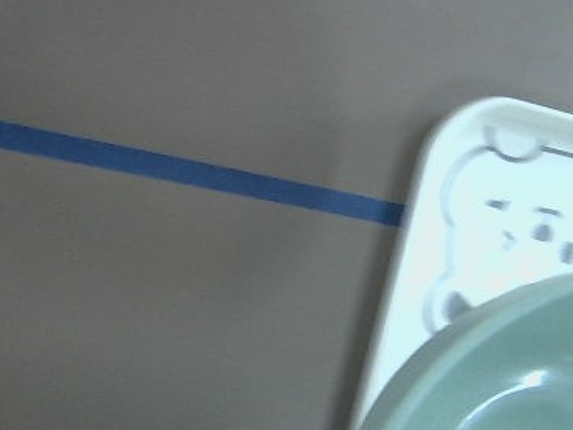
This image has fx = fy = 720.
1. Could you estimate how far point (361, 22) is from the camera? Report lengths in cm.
29.8
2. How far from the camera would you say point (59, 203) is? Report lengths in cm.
26.6
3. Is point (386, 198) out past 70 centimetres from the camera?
no
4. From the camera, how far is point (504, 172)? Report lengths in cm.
32.7
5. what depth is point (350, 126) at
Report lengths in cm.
30.0
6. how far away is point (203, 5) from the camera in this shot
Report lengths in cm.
27.6
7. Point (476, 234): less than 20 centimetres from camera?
no
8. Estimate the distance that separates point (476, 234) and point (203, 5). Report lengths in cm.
15.6
